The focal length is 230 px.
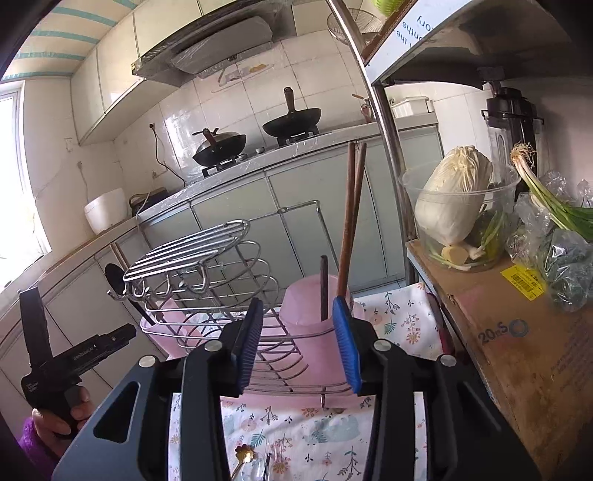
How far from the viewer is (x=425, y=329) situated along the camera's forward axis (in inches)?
10.57

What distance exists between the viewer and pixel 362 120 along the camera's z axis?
1233mm

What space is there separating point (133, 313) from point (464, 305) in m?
1.21

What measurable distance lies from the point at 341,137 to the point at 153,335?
0.86 meters

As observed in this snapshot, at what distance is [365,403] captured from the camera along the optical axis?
8.67 inches

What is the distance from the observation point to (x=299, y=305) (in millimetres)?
181

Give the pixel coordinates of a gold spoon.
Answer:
[243, 455]

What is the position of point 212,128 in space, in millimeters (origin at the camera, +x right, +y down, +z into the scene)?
(-575, -777, 1326)

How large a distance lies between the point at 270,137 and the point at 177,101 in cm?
77.3

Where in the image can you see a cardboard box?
(519, 333)

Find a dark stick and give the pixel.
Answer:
[323,285]

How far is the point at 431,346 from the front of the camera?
9.61 inches

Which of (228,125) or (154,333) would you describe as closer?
(154,333)

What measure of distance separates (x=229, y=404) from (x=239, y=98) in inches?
61.24

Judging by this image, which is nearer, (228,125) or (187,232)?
(187,232)

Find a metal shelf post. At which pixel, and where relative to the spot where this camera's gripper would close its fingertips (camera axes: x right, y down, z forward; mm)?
[386,111], offset (171, -296, 239)

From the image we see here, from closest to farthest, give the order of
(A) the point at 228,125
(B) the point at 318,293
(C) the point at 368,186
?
(B) the point at 318,293, (C) the point at 368,186, (A) the point at 228,125

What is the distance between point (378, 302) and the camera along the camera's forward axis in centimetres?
34.7

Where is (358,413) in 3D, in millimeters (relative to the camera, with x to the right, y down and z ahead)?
(73, 203, 211)

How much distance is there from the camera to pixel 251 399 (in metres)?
0.24

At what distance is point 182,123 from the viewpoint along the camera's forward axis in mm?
1306
